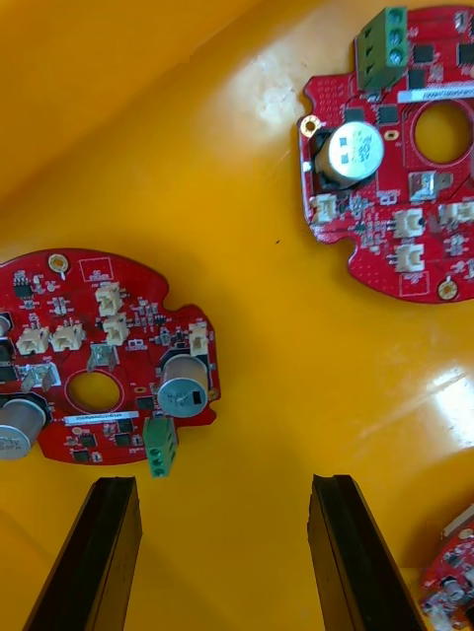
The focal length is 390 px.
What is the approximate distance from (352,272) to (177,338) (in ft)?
0.203

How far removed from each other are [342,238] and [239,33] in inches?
2.80

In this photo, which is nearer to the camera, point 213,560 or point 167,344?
point 167,344

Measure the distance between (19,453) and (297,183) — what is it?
132 millimetres

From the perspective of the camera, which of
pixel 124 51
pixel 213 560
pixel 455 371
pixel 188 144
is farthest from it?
pixel 213 560

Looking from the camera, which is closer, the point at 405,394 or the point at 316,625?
the point at 405,394

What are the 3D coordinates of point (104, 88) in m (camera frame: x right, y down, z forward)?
(-0.036, -0.063, 0.111)

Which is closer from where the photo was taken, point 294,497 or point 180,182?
point 180,182

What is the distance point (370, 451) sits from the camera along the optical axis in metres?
0.163

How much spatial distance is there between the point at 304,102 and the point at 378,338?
0.088 meters

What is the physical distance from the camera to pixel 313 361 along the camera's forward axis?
0.491 ft

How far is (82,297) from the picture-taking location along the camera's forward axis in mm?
125

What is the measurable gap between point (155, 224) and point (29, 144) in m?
0.044

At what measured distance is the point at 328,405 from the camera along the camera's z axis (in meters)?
0.156

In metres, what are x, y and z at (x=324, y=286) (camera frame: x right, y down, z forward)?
(0.035, -0.007, 0.141)

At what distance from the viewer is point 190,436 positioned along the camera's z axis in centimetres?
15.8

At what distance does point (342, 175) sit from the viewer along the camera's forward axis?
106 millimetres

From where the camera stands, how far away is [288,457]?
6.39 inches

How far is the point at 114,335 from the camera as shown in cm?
12.5

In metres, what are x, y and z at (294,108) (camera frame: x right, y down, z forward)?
(0.022, -0.064, 0.125)

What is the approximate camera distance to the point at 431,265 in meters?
0.125

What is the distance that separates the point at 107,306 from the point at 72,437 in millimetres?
63

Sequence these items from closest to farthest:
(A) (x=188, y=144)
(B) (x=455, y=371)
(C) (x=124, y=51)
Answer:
1. (C) (x=124, y=51)
2. (A) (x=188, y=144)
3. (B) (x=455, y=371)
